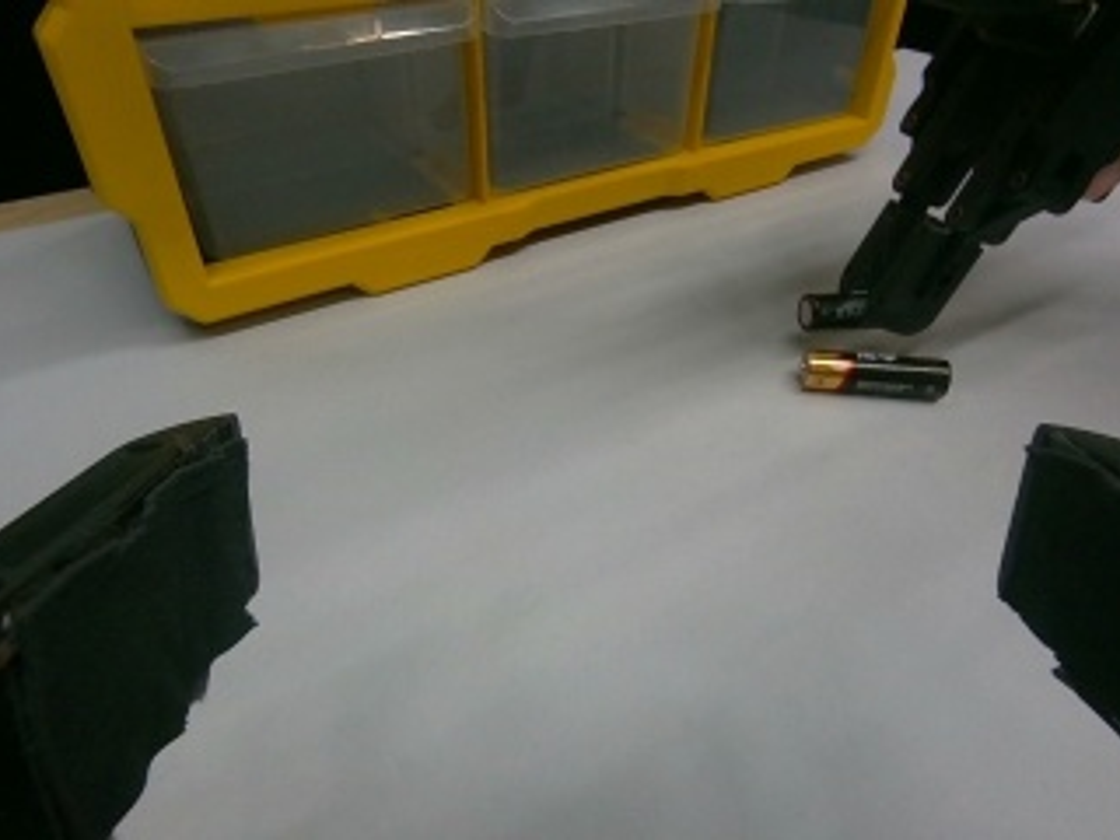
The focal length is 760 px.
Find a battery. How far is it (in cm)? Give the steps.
Location: (841, 372)
Edges: (802, 368), (949, 380)
Span in pixels = sqrt((949 - 802)**2 + (380 - 368)**2) = 147 px
True span ~ 5.1 cm
Depth = focal length * true span / span in pixels = 760 * 5.1 / 147 = 26.4 cm
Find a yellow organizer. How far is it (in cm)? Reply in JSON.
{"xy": [330, 141], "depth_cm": 28.5}
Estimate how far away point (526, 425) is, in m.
0.258
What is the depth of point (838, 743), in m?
0.173
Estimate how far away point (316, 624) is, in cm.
19.6
